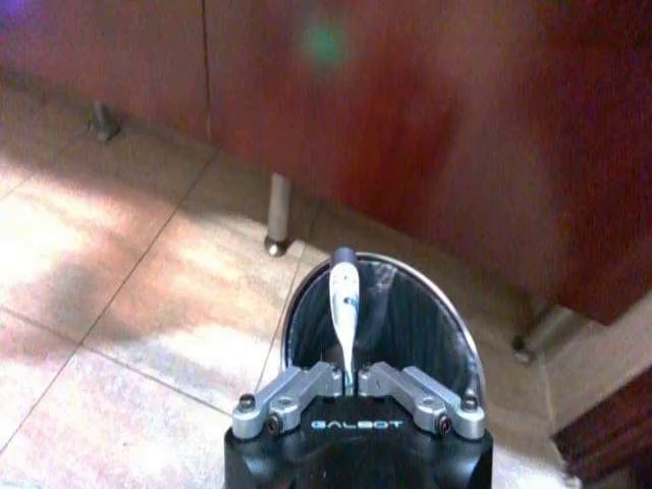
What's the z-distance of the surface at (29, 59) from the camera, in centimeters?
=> I'd say 60.1 centimeters.
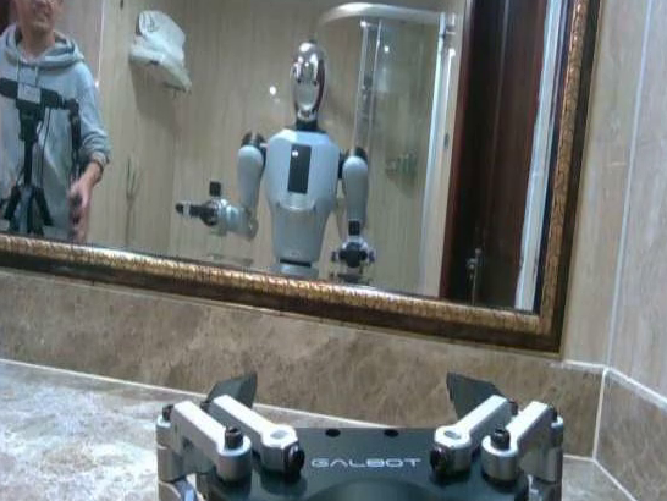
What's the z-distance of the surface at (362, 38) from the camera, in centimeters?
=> I'd say 221.2 centimeters.
